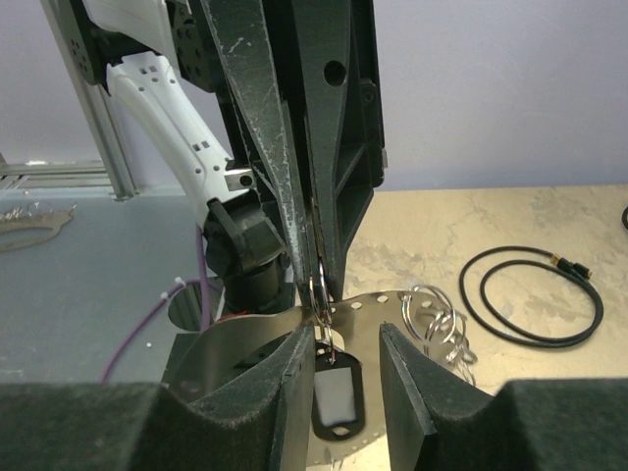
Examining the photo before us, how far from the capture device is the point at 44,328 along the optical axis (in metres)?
0.518

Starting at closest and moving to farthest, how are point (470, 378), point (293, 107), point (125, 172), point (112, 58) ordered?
point (293, 107), point (470, 378), point (112, 58), point (125, 172)

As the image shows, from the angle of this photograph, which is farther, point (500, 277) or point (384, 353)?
point (500, 277)

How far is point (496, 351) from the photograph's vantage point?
1.473ft

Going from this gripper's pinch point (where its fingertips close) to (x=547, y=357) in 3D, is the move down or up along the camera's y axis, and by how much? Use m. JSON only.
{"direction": "down", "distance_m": 0.105}

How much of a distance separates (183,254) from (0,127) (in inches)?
22.84

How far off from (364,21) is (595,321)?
460mm

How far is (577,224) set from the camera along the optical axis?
62.4cm

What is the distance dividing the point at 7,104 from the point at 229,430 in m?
1.036

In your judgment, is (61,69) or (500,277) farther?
(61,69)

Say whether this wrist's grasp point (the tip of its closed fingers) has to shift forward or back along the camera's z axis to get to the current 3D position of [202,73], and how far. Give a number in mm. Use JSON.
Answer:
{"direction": "forward", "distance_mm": 159}

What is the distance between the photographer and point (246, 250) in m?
0.427

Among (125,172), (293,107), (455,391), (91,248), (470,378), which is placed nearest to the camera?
(455,391)

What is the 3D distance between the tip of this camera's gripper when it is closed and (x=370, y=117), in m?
0.091

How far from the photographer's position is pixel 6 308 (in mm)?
549

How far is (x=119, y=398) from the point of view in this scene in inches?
1.35

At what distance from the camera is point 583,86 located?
0.644 meters

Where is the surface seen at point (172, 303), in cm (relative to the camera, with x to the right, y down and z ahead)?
(-17.1, 8.3, 53.5)

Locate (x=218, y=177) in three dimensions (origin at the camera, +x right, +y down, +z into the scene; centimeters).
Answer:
(-9.6, -5.9, 44.7)

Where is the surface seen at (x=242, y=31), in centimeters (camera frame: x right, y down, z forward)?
(-2.5, -7.2, 15.4)

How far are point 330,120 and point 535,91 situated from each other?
637 millimetres

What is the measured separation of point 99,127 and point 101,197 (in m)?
0.127

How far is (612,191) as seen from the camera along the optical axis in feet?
2.261

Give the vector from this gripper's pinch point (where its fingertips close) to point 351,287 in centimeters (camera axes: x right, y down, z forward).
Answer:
(3.8, 3.9, 39.9)

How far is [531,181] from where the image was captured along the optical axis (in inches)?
29.24

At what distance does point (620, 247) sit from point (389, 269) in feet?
1.118

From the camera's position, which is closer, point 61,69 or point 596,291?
point 596,291
